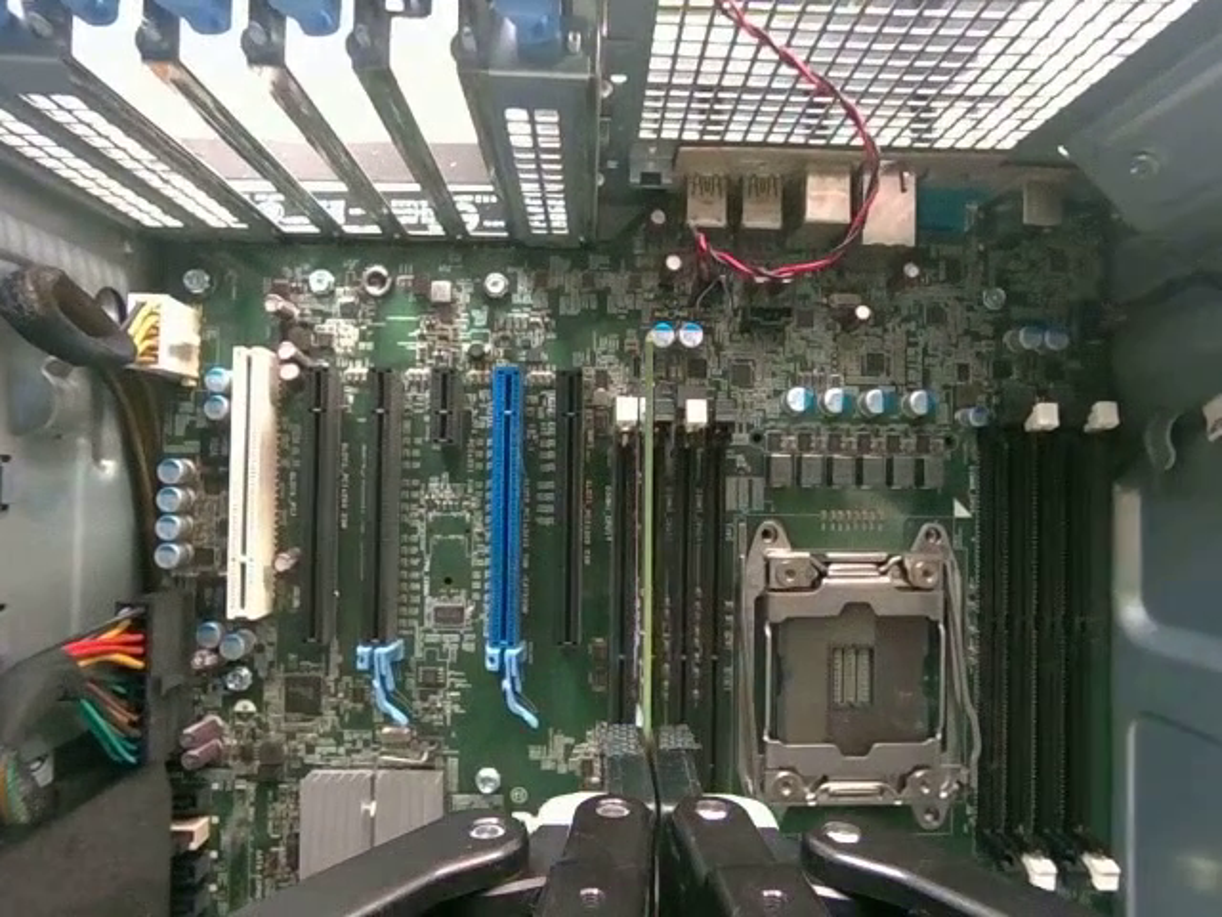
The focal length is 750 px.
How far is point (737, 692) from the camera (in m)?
0.248
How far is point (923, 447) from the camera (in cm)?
25.4
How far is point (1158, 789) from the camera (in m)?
0.236
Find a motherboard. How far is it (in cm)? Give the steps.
Pixel: (510, 505)
Edges: (181, 582), (1061, 517)
Size in the image = √((1061 − 181)² + (582 − 517)²) = 882 px
Actual size ≈ 29.6 cm
Depth = focal length × actual size ÷ size in the image = 750 × 29.6 ÷ 882 = 25.2 cm
